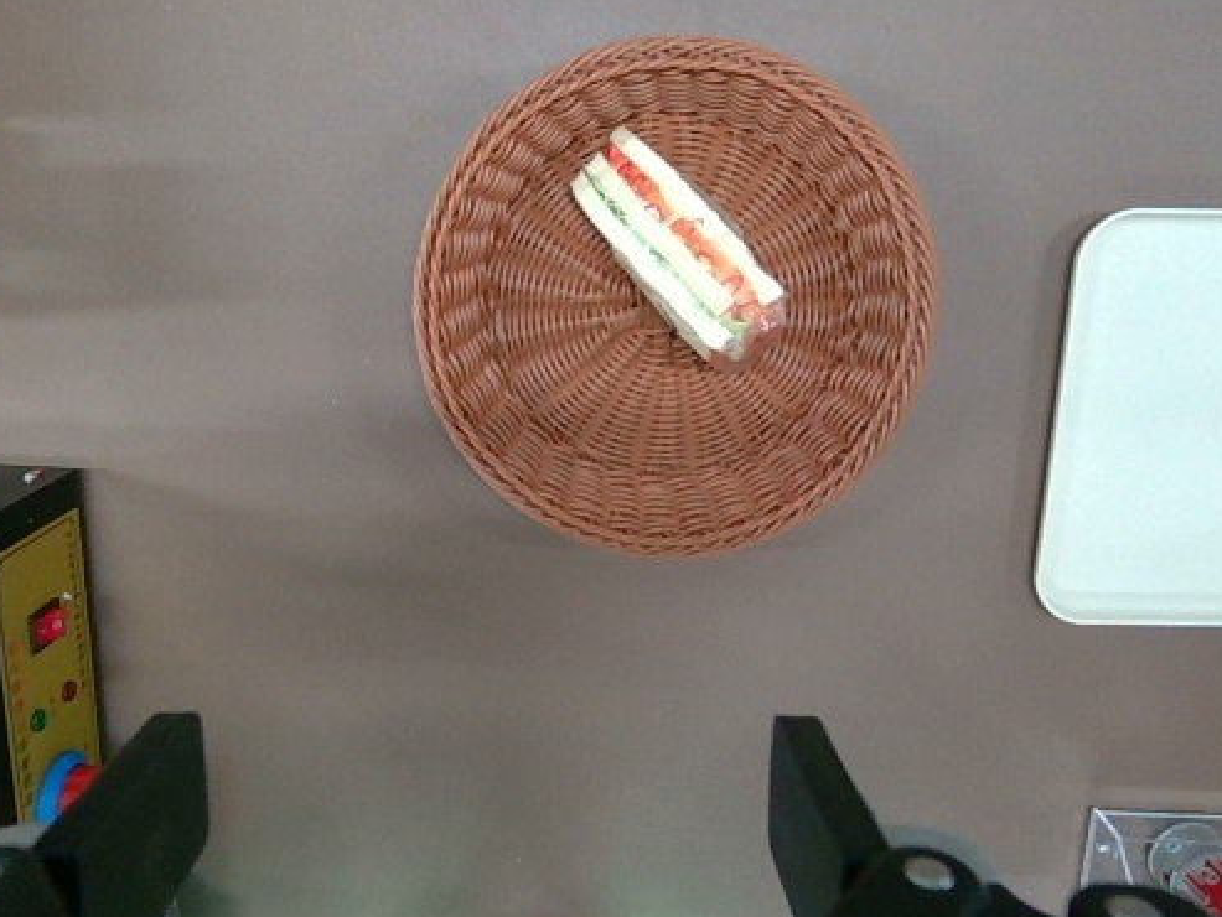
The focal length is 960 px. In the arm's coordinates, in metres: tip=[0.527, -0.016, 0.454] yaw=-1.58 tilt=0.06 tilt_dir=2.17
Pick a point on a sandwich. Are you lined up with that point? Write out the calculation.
Sandwich: pixel (677, 244)
Going straight down, the gripper lands at: (578, 364)
Gap right in the image ≈ 0.053 m
Gap up in the image ≈ 0.074 m
Image right, in the arm's axes = (cos(yaw), sin(yaw)) = (cos(-1.58), sin(-1.58)) = (-0.009, -1.000)
Image up, in the arm's axes = (-sin(yaw), cos(yaw)) = (1.000, -0.009)
Move = gap right * image right + gap up * image up = 0.053 * (-0.009, -1.000) + 0.074 * (1.000, -0.009) = (0.074, -0.054) m
New position = tip + move = (0.527, -0.016) + (0.074, -0.054) = (0.601, -0.070) m
Length of the move = sqrt(0.074^2 + (-0.054)^2) = 0.092 m
Lined up (within 0.02 m)? 0.092 >= 0.02, so no
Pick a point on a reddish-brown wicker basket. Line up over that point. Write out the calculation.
Reddish-brown wicker basket: pixel (511, 358)
Going straight down, the gripper lands at: (578, 364)
Gap right in the image ≈ -0.042 m
Gap up in the image ≈ 0.004 m
Image right, in the arm's axes = (cos(yaw), sin(yaw)) = (cos(-1.58), sin(-1.58)) = (-0.009, -1.000)
Image up, in the arm's axes = (-sin(yaw), cos(yaw)) = (1.000, -0.009)
Move = gap right * image right + gap up * image up = -0.042 * (-0.009, -1.000) + 0.004 * (1.000, -0.009) = (0.004, 0.042) m
New position = tip + move = (0.527, -0.016) + (0.004, 0.042) = (0.531, 0.026) m
Length of the move = sqrt(0.004^2 + 0.042^2) = 0.042 m
Lined up before the move (within 0.02 m)? 0.042 >= 0.02, so no
